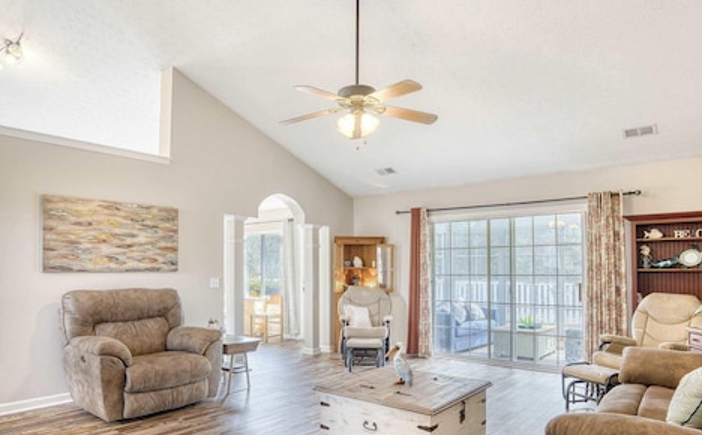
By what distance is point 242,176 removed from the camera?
645cm

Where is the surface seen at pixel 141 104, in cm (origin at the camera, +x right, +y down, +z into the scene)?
(-272, -147, 647)

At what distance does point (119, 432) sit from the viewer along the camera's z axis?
383 cm

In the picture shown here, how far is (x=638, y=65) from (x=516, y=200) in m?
2.68

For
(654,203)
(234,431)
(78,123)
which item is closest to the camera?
(234,431)

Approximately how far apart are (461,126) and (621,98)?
153 centimetres

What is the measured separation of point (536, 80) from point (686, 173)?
230 centimetres

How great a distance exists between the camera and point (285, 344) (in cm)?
827

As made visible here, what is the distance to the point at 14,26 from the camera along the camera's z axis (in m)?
4.89

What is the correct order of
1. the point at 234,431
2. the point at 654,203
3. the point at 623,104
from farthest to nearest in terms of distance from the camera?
the point at 654,203, the point at 623,104, the point at 234,431

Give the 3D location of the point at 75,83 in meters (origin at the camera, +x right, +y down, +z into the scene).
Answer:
(-3.31, -1.61, 5.95)

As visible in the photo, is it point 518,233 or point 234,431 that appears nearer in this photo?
point 234,431

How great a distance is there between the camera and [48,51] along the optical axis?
209 inches

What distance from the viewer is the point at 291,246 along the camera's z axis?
915cm

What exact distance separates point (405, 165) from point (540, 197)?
174cm

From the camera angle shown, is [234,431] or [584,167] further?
[584,167]

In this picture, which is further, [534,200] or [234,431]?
[534,200]

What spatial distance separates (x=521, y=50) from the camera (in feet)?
14.6

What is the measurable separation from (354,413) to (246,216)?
11.8 ft

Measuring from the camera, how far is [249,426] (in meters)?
4.05

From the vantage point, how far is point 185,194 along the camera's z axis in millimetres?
5715

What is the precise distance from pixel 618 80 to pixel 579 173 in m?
2.00

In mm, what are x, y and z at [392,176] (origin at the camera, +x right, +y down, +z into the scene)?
(567, -579, 7337)
